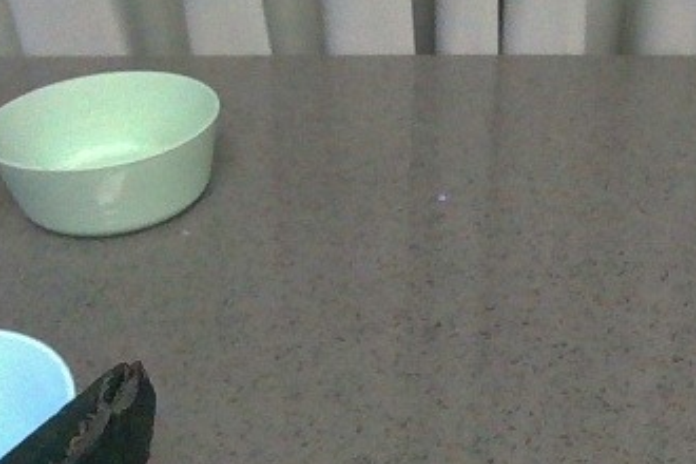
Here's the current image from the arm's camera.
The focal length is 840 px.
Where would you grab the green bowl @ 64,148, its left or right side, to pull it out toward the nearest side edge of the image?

Left.

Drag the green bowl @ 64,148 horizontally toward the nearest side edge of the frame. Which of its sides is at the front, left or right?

Left.

